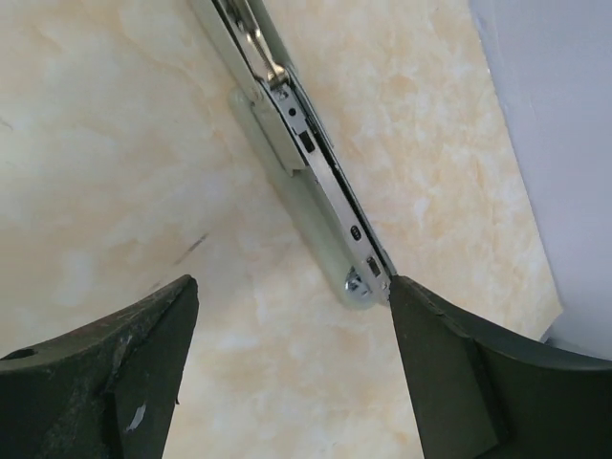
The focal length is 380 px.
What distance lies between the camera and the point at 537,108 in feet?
0.869

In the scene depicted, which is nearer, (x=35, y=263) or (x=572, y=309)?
(x=35, y=263)

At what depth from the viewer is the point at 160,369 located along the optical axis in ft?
0.353

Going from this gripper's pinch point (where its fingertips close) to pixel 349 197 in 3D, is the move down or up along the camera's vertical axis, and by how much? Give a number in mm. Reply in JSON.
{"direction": "up", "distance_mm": 39}

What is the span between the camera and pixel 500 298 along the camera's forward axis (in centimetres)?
31.7

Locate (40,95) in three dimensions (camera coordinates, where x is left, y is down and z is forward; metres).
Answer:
(0.109, -0.056, 0.152)

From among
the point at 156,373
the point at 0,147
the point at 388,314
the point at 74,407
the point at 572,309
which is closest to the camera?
the point at 74,407

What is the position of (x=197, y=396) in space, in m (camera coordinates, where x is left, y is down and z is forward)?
(0.059, 0.089, 0.203)

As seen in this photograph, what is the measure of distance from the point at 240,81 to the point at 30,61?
0.084 meters

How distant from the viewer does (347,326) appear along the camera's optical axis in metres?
0.244

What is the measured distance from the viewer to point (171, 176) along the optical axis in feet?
0.590

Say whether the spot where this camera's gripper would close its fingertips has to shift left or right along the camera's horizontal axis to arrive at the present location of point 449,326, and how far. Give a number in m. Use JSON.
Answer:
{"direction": "right", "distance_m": 0.040}

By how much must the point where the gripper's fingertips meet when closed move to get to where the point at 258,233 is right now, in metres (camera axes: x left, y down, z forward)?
(0.022, -0.020, 0.056)

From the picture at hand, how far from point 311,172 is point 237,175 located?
3.9cm

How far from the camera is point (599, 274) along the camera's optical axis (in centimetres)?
31.2

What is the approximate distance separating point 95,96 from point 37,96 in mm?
21

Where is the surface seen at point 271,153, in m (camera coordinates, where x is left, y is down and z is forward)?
(0.019, -0.043, 0.202)

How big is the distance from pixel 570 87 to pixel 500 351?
0.243m

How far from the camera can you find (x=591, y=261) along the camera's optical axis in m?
0.310

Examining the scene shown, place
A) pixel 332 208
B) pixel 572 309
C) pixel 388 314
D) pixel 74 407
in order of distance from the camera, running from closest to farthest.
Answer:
pixel 74 407 < pixel 332 208 < pixel 388 314 < pixel 572 309

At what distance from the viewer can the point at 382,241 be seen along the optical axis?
247 millimetres

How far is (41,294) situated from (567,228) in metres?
0.364

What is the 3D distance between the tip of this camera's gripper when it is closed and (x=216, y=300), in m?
0.069

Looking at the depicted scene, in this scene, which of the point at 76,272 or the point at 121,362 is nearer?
the point at 121,362

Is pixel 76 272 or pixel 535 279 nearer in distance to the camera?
pixel 76 272

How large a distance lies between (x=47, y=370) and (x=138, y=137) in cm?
13.4

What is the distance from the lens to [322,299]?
0.231 metres
